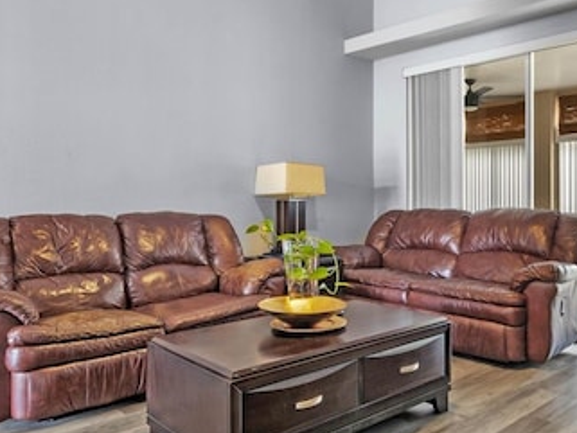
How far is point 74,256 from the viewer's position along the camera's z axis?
12.4 feet

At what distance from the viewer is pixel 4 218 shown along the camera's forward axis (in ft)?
12.6

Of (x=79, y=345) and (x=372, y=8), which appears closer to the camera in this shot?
(x=79, y=345)

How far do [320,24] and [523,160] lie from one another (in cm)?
253

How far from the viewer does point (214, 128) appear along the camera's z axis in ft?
16.2

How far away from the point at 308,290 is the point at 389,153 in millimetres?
3719

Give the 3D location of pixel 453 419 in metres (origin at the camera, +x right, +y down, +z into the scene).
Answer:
(0.85, 1.04, 2.70)

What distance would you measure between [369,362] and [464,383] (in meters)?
1.12

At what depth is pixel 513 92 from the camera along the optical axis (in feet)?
16.0

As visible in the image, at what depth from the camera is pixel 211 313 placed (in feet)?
11.2

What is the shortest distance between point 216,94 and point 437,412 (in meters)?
3.33

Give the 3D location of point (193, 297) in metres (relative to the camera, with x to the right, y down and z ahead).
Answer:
(-0.63, 0.56, 3.91)

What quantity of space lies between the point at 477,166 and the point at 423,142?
0.68 m

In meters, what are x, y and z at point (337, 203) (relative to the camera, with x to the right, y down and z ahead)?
(0.55, -0.14, 5.86)

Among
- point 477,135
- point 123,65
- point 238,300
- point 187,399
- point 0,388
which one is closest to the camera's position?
point 187,399

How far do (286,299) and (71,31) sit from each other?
2.76m

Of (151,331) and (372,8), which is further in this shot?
(372,8)

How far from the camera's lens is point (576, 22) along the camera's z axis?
4.24 meters

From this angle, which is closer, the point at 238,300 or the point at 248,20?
the point at 238,300

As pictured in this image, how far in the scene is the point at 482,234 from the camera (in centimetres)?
440

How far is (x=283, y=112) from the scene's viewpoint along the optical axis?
5391mm

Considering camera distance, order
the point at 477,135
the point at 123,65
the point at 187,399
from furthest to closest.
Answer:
the point at 477,135
the point at 123,65
the point at 187,399

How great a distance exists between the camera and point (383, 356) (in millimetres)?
2516
